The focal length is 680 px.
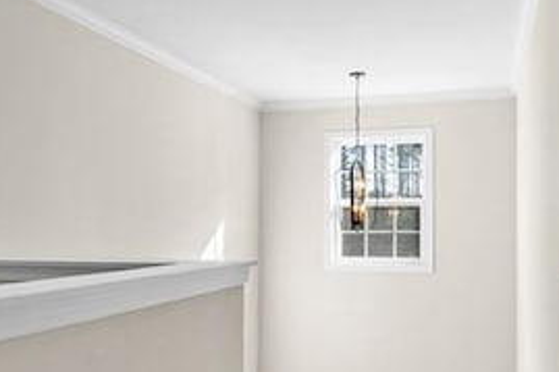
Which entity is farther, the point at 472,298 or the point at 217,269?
the point at 472,298

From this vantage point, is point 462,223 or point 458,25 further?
point 462,223

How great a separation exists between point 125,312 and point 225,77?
3993mm

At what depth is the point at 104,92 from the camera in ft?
13.9

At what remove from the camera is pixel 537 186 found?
3482 millimetres

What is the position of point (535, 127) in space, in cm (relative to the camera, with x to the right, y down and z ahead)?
(139, -31, 370)

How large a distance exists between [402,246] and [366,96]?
1.43 m

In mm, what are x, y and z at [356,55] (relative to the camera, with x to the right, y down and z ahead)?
(557, -937, 4975)

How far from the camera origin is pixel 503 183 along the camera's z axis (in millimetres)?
5979

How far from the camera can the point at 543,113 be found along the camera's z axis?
314cm

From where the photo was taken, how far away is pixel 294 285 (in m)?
6.57

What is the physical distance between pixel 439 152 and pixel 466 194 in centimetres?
45

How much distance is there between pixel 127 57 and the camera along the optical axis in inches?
177

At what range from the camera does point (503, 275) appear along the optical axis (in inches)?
232

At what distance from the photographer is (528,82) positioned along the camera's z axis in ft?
13.7

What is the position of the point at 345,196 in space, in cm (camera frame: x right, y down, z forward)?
(64, 11, 654)

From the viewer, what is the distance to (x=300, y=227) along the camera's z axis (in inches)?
261

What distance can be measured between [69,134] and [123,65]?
2.53ft

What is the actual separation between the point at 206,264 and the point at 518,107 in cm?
400

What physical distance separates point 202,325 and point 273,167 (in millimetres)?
4421

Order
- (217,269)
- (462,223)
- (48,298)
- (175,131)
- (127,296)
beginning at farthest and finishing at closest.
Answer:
1. (462,223)
2. (175,131)
3. (217,269)
4. (127,296)
5. (48,298)

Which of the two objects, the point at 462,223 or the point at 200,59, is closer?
the point at 200,59

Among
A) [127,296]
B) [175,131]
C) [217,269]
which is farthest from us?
[175,131]
